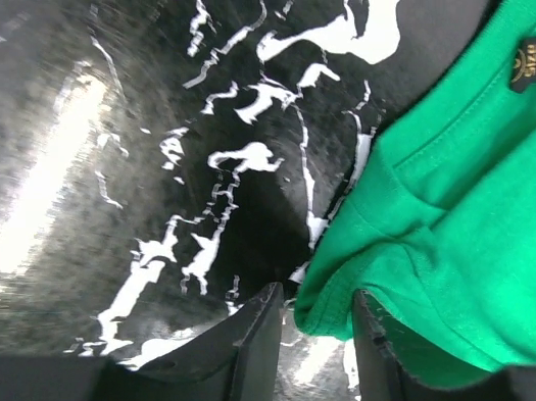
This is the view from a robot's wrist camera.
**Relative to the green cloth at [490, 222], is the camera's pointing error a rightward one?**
No.

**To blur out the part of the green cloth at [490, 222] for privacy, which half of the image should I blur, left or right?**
Right.

